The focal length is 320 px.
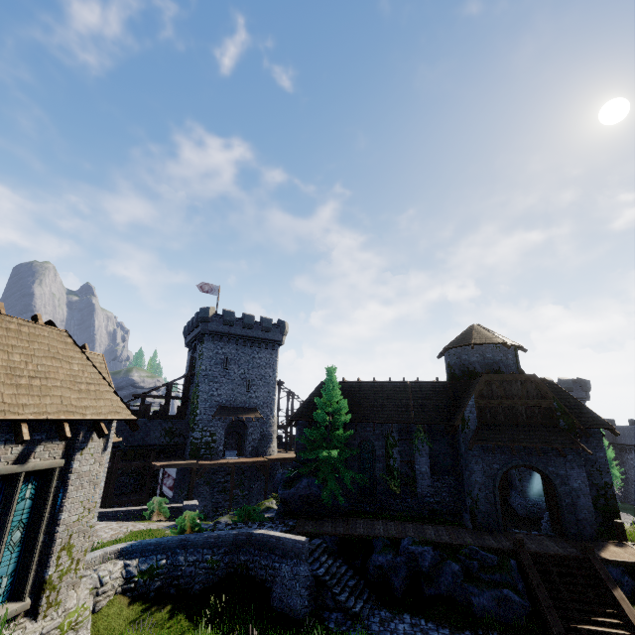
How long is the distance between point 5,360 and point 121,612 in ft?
35.4

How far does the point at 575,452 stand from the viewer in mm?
18547

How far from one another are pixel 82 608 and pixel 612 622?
19687 millimetres

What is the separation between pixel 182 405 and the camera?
3953 cm

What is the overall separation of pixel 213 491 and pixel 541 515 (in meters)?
29.9

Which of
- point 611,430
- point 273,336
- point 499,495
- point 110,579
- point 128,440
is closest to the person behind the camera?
point 110,579

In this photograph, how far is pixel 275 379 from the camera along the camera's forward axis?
41594 mm

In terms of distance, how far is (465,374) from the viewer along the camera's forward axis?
971 inches

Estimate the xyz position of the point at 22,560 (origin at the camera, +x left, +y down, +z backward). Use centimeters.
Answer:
(860, 707, -925)

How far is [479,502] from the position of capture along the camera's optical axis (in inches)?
742

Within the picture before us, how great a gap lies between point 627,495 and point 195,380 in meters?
63.3

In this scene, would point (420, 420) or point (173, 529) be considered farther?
point (420, 420)

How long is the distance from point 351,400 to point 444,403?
23.0ft

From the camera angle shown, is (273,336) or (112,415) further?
(273,336)

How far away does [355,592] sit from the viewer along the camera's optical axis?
568 inches

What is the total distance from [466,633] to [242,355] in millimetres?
32334

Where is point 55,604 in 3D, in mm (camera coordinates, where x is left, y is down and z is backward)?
(8065, 8828, -9758)

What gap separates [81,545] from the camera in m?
10.9

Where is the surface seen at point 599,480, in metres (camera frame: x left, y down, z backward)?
(-18.06, 10.44, -20.31)

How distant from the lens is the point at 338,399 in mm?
22766

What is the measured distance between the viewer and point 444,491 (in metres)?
21.8

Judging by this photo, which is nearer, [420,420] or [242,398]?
[420,420]

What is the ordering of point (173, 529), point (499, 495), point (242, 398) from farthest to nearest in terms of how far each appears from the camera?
1. point (242, 398)
2. point (499, 495)
3. point (173, 529)
